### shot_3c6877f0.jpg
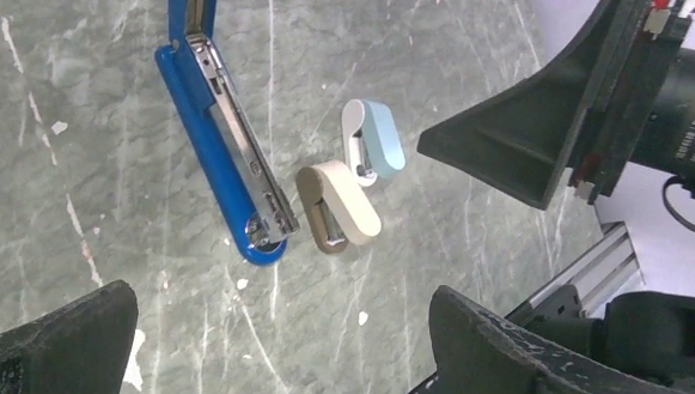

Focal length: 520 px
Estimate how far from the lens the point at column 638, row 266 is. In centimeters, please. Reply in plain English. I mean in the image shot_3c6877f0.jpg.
Around 73.3 centimeters.
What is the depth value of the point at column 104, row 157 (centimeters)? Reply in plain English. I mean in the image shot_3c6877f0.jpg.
Around 28.8 centimeters.
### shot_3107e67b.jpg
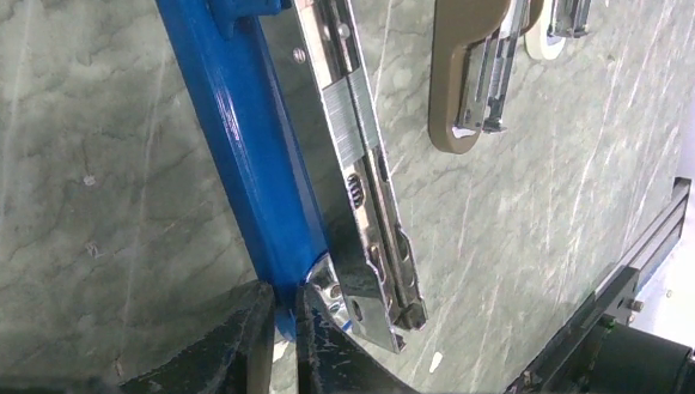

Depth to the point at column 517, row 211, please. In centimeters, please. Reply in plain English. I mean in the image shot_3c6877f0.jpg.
56.4 centimeters or so.
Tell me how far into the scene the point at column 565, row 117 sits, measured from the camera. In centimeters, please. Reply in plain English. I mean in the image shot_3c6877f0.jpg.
I'd estimate 26.1 centimeters.
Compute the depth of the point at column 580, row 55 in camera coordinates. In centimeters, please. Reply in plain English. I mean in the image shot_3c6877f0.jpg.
The point at column 580, row 55 sits about 24.5 centimeters away.
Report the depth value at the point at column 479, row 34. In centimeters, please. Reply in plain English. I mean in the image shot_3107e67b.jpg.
Roughly 17.7 centimeters from the viewpoint.
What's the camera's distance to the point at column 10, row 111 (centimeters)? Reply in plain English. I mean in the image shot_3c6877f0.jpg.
The camera is 26.0 centimeters from the point at column 10, row 111.
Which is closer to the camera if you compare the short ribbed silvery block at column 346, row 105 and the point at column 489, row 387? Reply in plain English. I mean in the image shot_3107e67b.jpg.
The nearer one is the short ribbed silvery block at column 346, row 105.
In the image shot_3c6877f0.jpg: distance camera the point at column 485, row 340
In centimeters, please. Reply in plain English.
10.3 centimeters, roughly.
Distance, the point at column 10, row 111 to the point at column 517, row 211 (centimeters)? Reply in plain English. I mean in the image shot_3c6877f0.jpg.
About 47.3 centimeters apart.
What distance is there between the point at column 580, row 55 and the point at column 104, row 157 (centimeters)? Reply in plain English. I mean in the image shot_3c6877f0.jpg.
Looks like 25.1 centimeters.
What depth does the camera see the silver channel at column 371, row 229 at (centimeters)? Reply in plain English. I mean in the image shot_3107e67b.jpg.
It's roughly 14.2 centimeters from the lens.
